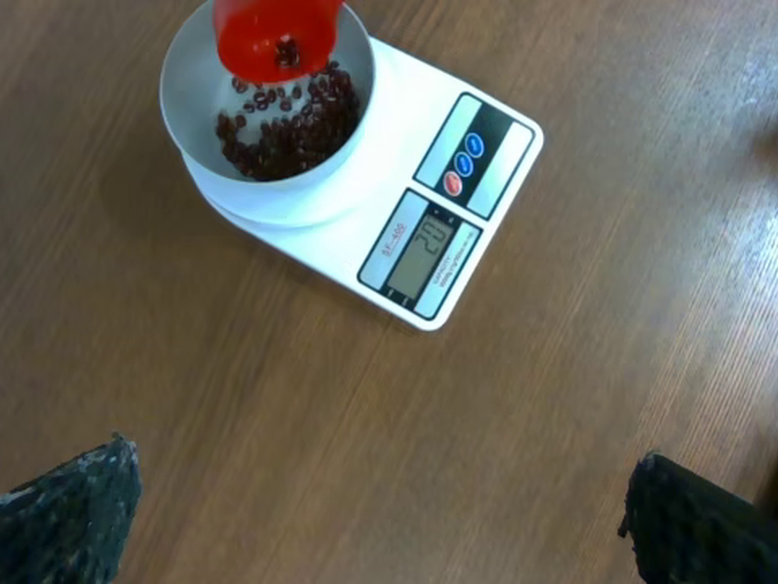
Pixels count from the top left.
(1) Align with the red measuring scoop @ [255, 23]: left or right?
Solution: left
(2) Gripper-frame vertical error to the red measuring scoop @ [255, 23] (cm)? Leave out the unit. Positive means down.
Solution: -7.8
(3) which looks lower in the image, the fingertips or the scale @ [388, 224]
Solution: the fingertips
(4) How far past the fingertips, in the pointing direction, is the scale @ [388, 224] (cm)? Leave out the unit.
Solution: 24.8
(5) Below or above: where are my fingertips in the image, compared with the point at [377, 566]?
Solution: above
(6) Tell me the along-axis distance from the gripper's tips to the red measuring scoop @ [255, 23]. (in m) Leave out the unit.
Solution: 0.201
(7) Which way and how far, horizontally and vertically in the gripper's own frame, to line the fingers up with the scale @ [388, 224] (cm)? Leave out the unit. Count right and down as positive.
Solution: (-0.2, 3.6)
